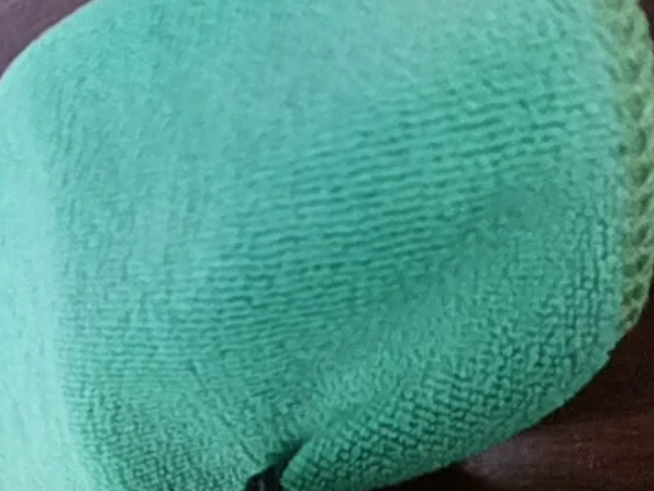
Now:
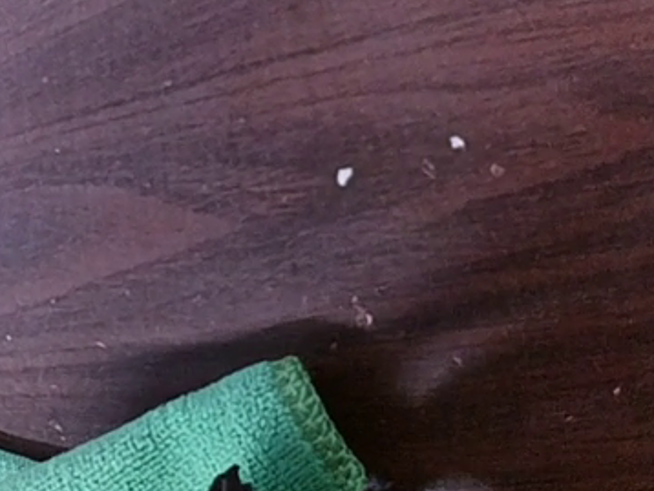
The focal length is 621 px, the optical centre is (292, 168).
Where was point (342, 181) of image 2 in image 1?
hidden
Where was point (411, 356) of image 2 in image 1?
hidden
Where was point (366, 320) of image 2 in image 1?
hidden
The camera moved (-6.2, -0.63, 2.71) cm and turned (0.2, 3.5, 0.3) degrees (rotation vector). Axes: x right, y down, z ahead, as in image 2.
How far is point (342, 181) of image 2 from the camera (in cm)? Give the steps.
In image 1: hidden, so can't triangulate
Depth: about 11.2 cm
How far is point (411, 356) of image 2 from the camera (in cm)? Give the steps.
In image 1: hidden, so can't triangulate
Depth: about 10.4 cm
